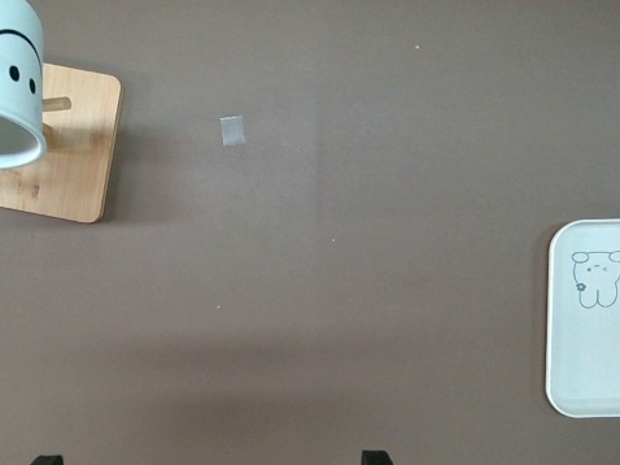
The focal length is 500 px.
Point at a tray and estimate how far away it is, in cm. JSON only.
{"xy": [602, 320], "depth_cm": 55.3}
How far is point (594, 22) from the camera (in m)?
0.530
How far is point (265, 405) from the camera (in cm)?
57.0
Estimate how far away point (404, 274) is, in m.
0.555
